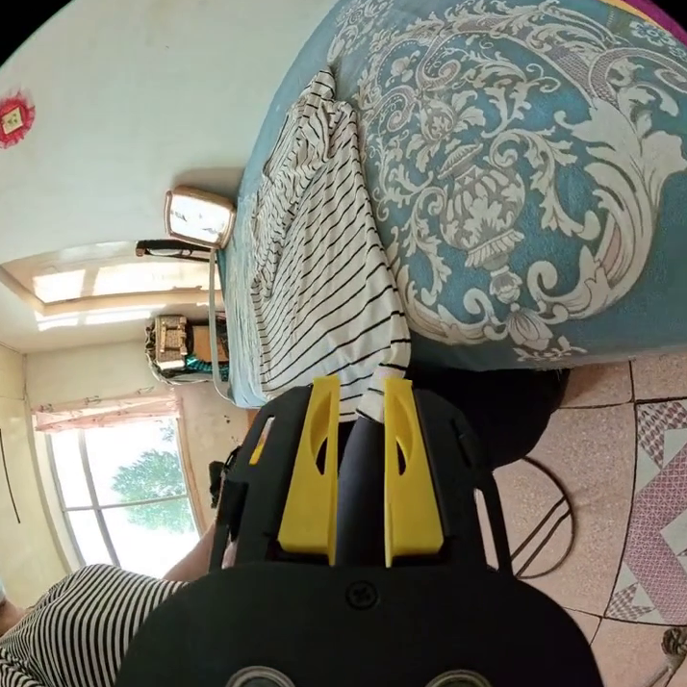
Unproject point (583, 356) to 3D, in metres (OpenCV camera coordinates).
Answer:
(0.198, 0.003, 0.168)

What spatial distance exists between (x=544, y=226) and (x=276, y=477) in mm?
200

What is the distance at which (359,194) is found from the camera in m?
0.330

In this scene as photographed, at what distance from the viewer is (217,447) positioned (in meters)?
3.475

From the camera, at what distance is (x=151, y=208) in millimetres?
1259

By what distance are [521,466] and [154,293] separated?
10.594ft

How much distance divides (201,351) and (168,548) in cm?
317.3

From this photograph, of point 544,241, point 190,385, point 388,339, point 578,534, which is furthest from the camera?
point 190,385

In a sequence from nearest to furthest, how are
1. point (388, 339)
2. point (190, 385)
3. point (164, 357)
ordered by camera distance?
1. point (388, 339)
2. point (164, 357)
3. point (190, 385)

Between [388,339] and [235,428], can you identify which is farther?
[235,428]

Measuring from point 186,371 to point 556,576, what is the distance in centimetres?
362.7

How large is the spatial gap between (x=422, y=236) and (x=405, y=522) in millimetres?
240

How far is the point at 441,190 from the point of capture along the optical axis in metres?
0.219

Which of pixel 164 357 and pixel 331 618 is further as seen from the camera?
pixel 164 357

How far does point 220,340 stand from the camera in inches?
119.14

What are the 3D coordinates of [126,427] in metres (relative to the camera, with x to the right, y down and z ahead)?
(-3.126, 1.052, 3.008)

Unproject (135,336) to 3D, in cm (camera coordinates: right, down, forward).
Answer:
(-290.7, -20.7, 316.2)

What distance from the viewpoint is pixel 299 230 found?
20.18 inches

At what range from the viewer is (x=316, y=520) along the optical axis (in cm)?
5.8

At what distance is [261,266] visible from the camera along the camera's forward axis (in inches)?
31.17

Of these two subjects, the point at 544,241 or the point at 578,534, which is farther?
the point at 578,534

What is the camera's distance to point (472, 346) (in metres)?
0.217

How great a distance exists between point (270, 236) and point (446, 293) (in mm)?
582
